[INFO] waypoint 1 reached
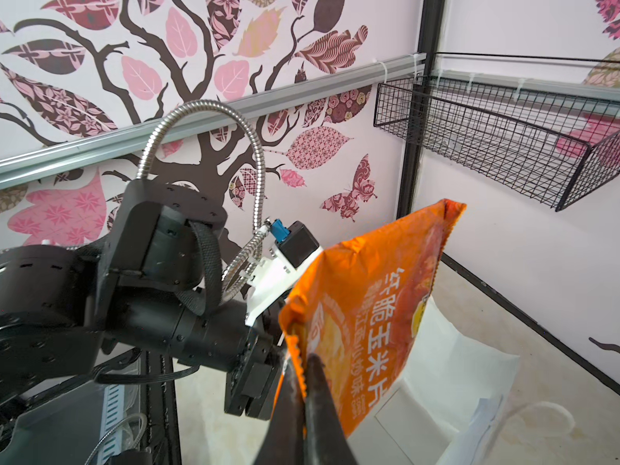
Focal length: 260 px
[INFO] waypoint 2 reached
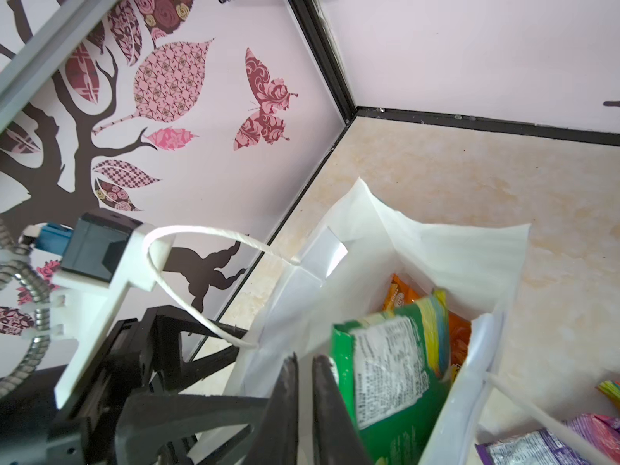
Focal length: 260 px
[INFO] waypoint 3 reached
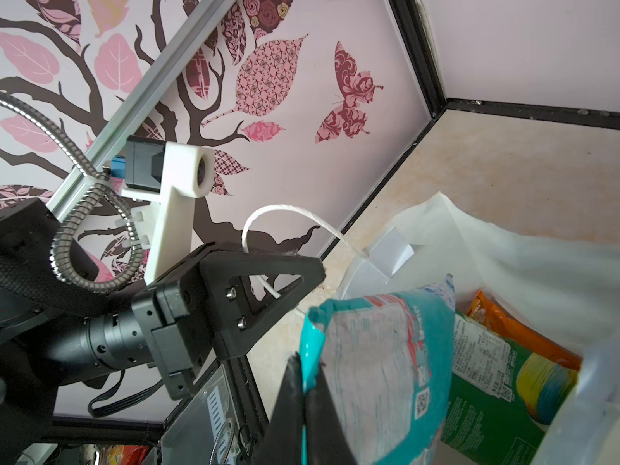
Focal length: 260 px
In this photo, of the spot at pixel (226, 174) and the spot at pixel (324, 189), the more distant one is the spot at pixel (324, 189).
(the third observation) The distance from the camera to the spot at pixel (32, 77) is 12 inches.
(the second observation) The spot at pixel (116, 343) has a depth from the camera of 7 inches.
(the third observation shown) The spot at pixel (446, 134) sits 22 inches from the camera.
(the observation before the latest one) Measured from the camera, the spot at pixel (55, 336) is 6 inches away.
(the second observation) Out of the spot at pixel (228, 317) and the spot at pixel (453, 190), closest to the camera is the spot at pixel (453, 190).
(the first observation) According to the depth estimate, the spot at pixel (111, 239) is 7 inches from the camera.
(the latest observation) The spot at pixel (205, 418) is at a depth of 23 inches.
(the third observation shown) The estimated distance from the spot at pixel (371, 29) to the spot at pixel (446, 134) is 10 inches.
